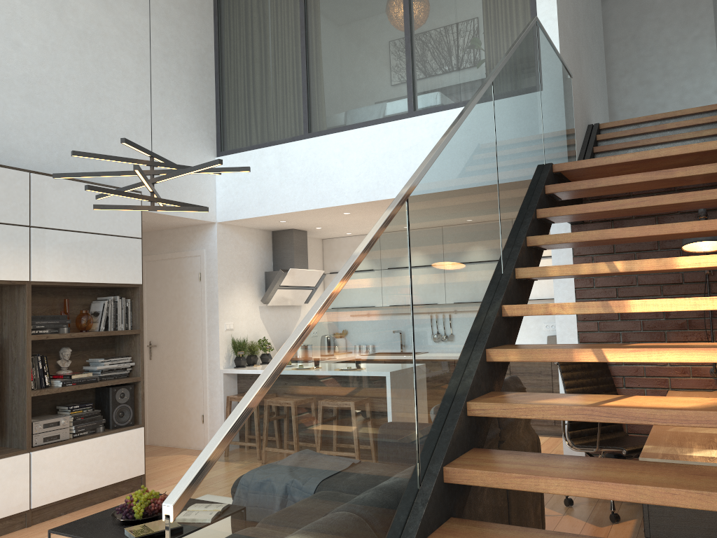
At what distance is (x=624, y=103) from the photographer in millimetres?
8494

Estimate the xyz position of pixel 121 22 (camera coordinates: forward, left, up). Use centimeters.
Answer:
(568, 217, 225)

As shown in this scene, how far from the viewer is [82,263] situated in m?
4.75

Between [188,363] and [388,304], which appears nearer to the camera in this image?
[388,304]

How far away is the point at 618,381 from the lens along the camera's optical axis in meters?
4.61

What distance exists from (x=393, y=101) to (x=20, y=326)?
11.7ft

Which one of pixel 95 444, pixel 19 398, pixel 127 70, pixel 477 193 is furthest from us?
pixel 127 70

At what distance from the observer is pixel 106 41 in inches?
217

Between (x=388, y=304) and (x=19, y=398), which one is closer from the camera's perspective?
(x=388, y=304)

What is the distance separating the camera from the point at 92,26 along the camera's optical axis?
17.7 feet

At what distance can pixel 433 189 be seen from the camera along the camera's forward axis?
2.24 meters

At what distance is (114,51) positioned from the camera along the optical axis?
5.59 meters

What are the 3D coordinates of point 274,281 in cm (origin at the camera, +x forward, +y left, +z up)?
(702, 95, -15)

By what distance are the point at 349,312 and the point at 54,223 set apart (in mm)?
3687

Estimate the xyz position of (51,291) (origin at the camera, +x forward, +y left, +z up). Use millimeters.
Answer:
(4875, 2410, -173)

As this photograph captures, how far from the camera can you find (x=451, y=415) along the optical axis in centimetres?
221

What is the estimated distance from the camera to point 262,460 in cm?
130

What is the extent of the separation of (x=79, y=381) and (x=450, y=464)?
11.8 ft

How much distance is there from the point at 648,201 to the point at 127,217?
12.9 feet

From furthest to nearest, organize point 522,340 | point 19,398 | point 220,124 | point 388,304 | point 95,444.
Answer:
1. point 522,340
2. point 220,124
3. point 95,444
4. point 19,398
5. point 388,304

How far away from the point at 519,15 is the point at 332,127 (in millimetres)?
1950

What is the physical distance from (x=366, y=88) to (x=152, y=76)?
206 centimetres

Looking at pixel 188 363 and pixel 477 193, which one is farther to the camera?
pixel 188 363
